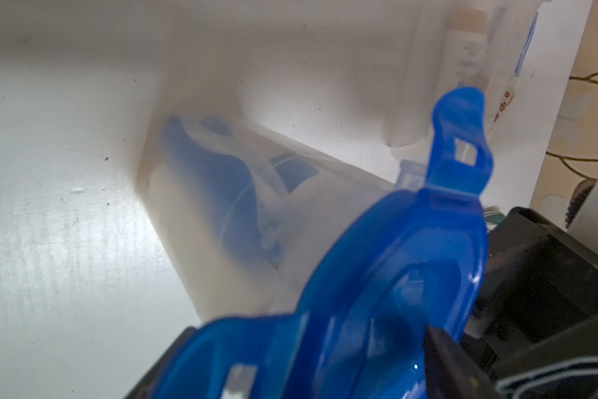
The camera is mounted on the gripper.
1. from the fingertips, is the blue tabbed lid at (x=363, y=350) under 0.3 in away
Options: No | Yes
No
